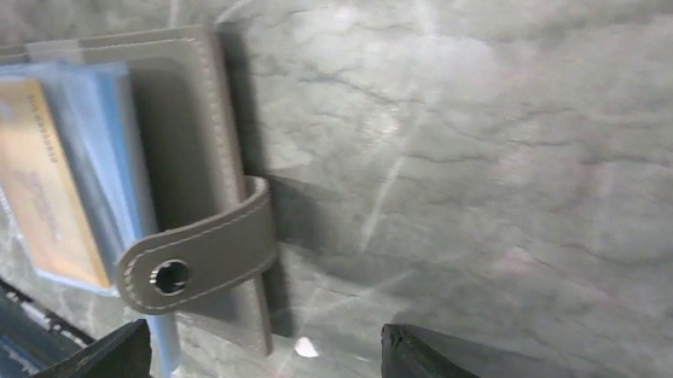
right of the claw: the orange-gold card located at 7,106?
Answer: no
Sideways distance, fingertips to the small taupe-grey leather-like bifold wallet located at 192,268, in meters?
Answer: My estimate is 0.017 meters to the left.
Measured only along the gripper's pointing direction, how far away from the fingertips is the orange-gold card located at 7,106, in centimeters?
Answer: Roughly 8.8 centimeters.
